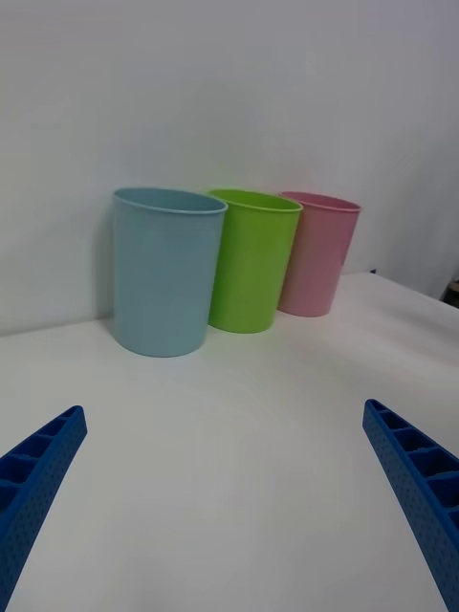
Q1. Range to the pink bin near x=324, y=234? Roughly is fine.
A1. About 66 cm

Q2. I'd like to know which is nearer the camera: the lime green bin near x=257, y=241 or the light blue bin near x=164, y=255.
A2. The light blue bin

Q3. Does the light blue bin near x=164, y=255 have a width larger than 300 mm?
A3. No

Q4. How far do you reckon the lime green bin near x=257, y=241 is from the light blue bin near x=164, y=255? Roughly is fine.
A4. About 16 cm

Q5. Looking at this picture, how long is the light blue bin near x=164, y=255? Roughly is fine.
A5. About 26 cm

